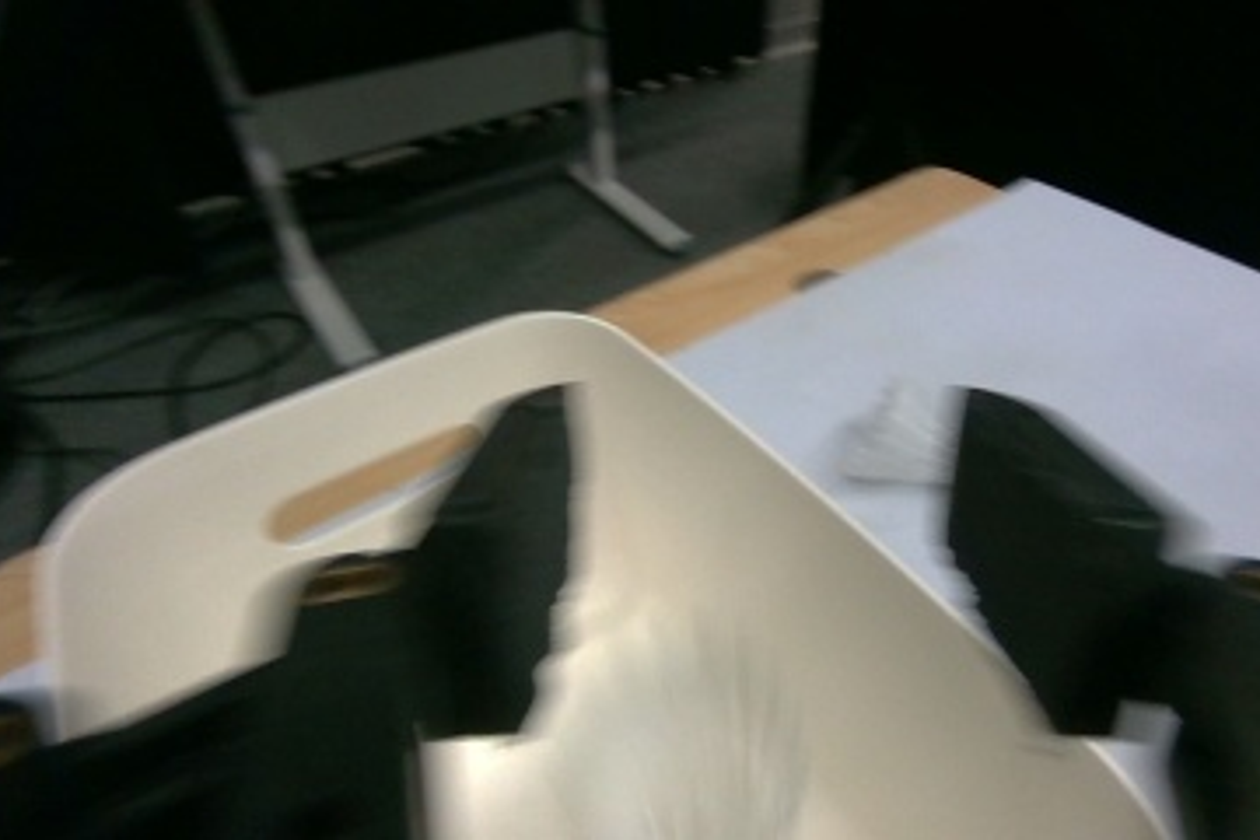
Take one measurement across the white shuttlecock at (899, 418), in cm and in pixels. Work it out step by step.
Actual size ≈ 5.1 cm
Edge pixels: (896, 479), (902, 381)
Apparent size = √((902 − 896)² + (479 − 381)²) = 98 px
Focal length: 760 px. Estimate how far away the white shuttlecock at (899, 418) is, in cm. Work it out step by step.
Distance = focal length × actual size ÷ apparent size = 760 × 5.1 ÷ 98 = 39.6 cm
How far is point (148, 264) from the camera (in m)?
1.52
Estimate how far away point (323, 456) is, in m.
0.26
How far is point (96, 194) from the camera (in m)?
1.42
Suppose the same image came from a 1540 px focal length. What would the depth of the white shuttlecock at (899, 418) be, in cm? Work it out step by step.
Distance = focal length × actual size ÷ apparent size = 1540 × 5.1 ÷ 98 = 80.1 cm
